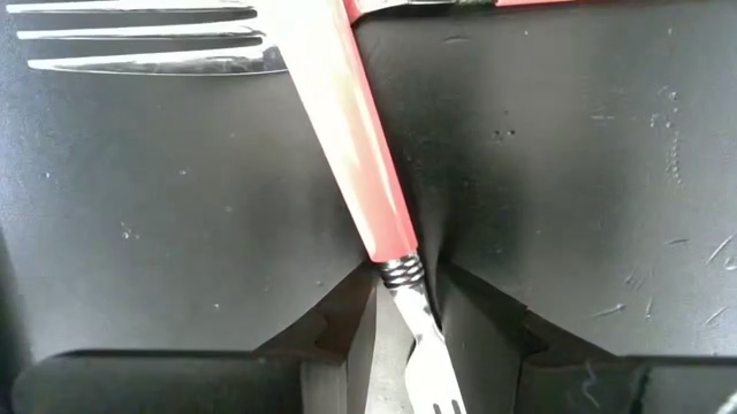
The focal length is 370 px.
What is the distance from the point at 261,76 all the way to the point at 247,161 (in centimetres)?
2.2

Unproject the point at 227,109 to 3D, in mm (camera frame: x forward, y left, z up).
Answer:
(92, 36, 25)

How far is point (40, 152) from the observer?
101 mm

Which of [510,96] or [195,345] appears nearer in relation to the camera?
[510,96]

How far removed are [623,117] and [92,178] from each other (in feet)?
0.445

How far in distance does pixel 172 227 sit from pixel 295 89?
53 millimetres

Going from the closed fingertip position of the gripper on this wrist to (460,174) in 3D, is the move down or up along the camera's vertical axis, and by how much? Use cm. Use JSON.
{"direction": "up", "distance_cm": 2.8}

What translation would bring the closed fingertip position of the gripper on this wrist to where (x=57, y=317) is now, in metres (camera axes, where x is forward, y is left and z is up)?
(0.010, 0.112, -0.016)

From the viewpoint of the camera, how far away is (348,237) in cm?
9.9

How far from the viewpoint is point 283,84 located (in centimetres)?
8.9

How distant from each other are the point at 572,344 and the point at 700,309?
6.3 centimetres

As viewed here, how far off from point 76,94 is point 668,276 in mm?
158

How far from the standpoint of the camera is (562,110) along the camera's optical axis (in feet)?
0.276

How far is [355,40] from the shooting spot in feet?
0.275

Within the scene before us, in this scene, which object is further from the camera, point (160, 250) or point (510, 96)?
point (160, 250)

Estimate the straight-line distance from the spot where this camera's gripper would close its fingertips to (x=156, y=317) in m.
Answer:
0.078

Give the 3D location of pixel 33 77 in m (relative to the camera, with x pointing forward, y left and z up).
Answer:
(0.095, 0.087, 0.034)

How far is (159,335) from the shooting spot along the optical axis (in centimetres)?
11.7

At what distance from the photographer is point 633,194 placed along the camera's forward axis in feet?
0.289

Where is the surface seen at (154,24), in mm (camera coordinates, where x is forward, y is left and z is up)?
(87, 51, 44)

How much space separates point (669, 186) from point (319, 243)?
87 mm

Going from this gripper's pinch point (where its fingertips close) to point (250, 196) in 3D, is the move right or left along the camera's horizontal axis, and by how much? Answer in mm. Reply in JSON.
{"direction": "left", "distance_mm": 42}

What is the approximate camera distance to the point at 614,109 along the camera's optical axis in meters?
0.083

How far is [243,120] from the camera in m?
0.092
